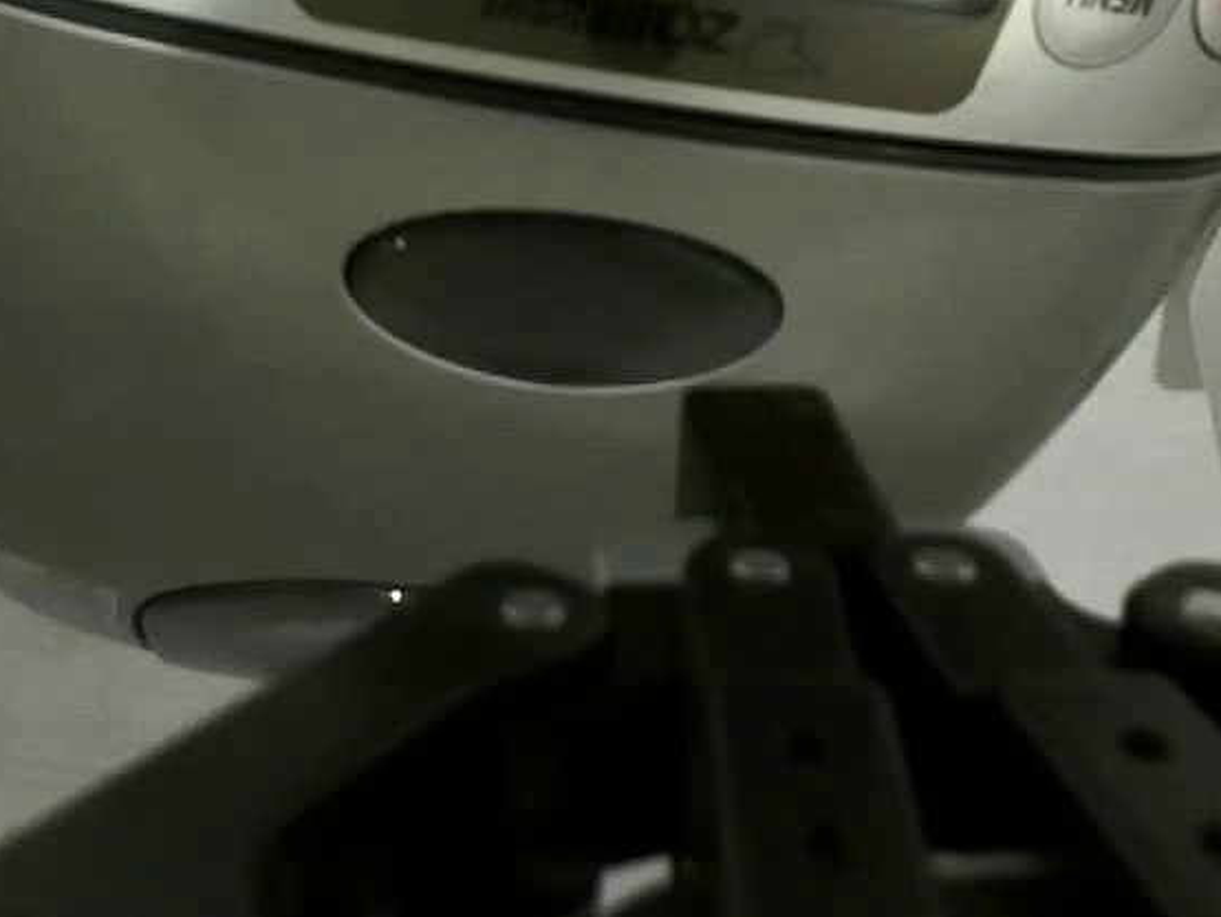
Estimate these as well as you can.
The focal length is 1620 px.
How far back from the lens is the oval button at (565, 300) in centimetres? 22 centimeters
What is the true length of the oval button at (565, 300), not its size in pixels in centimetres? 6 centimeters
